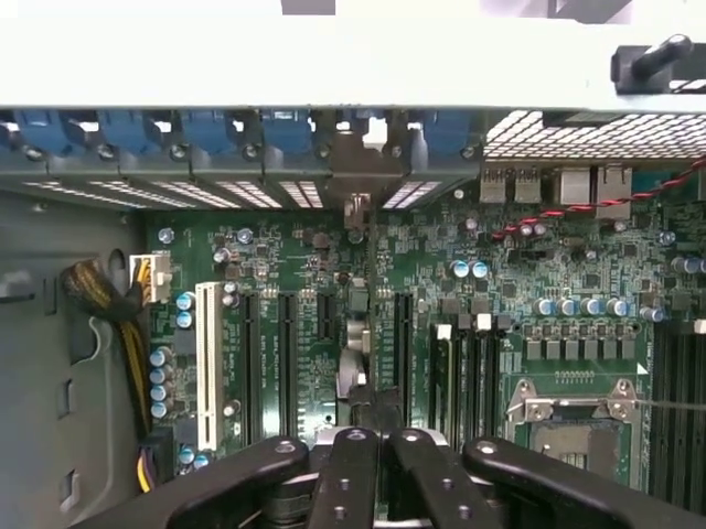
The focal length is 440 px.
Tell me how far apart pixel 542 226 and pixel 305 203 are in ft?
0.396

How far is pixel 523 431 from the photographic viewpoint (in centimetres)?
23.7

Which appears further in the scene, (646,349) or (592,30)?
(646,349)

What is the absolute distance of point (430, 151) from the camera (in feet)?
0.400

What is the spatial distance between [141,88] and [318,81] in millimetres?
33

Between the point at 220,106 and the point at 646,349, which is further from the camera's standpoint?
the point at 646,349

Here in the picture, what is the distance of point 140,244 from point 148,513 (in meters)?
0.181

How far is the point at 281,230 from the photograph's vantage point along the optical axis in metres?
0.230

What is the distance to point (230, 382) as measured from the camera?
231mm

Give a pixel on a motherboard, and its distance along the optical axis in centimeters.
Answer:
(552, 266), 23.4 centimeters

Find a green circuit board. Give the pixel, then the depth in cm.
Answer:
[299, 277], 23.1 cm

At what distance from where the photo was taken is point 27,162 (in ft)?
0.393

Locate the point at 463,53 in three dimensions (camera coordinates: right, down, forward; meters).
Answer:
(0.021, -0.041, 0.081)

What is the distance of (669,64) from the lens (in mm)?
81

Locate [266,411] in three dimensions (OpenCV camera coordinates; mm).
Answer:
(-46, 76, 233)

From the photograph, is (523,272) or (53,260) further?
(523,272)

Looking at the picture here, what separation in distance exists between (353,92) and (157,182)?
0.277 feet

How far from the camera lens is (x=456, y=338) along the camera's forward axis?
226mm

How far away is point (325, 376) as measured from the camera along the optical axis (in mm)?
233
